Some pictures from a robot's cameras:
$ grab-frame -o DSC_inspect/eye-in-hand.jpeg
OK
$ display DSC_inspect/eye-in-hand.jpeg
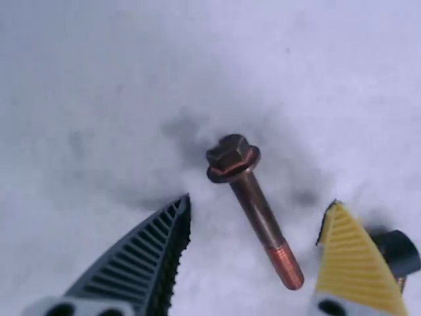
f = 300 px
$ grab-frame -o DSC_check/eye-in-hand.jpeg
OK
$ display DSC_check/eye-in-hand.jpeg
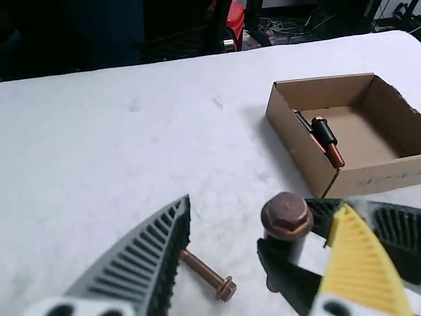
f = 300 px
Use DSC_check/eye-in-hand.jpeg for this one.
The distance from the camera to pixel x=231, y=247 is 9.9 inches.
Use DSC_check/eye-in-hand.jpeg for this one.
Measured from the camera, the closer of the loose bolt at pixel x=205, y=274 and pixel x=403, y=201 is the loose bolt at pixel x=205, y=274.
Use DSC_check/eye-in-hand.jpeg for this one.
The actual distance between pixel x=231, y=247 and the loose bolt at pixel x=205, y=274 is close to 1.7 inches.
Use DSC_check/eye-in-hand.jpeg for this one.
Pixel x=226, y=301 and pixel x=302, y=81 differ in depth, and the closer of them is pixel x=226, y=301.
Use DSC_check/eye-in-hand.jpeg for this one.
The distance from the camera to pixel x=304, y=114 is 14.7 inches.
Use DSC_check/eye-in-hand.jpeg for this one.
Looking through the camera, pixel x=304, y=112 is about 14.8 inches away.
